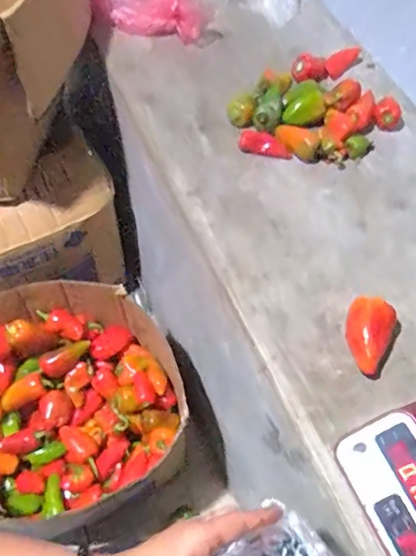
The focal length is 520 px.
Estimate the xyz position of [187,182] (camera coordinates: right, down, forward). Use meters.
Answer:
(-0.029, -0.130, 0.739)

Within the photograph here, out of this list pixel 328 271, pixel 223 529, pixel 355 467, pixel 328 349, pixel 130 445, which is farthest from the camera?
pixel 130 445

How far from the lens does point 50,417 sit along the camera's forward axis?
872mm

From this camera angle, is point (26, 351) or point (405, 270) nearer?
point (405, 270)

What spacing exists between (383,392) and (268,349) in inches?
5.62

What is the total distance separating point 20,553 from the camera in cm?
35.5

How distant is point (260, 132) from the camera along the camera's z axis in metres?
0.80

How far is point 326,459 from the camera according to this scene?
0.52m

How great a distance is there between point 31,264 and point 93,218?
0.13 meters

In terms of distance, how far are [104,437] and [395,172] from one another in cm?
62.8

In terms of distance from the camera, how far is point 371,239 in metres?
0.72

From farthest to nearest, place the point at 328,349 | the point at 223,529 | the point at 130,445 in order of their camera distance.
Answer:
the point at 130,445
the point at 328,349
the point at 223,529

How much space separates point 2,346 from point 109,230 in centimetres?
27.9

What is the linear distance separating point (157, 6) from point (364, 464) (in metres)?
0.78

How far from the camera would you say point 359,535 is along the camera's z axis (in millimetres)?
490

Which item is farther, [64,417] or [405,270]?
[64,417]

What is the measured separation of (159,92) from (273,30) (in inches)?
9.95

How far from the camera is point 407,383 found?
0.61 metres

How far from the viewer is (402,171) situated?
0.80 metres

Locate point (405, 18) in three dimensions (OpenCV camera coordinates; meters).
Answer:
(0.389, -0.504, 1.084)

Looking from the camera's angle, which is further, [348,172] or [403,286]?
[348,172]

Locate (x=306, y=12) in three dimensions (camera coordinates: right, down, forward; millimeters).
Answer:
(176, -472, 989)

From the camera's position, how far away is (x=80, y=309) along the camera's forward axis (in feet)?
3.13
